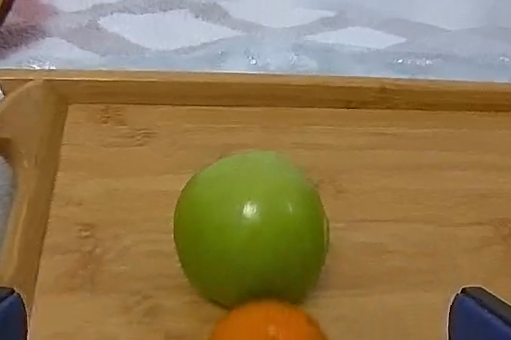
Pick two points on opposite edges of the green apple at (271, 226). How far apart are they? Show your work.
Actual size ≈ 5.7 cm
Edge pixels: (173, 235), (327, 221)
Apparent size = √((327 - 173)² + (235 - 221)²) = 155 px
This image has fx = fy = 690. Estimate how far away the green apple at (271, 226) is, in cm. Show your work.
Distance from the camera = focal length × actual size / apparent size = 690 × 5.7 / 155 = 25.4 cm
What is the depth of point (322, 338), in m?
0.210
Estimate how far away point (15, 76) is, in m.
0.378
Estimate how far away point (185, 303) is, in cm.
26.2
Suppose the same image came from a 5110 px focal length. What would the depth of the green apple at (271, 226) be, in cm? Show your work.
Distance from the camera = focal length × actual size / apparent size = 5110 × 5.7 / 155 = 187.9 cm
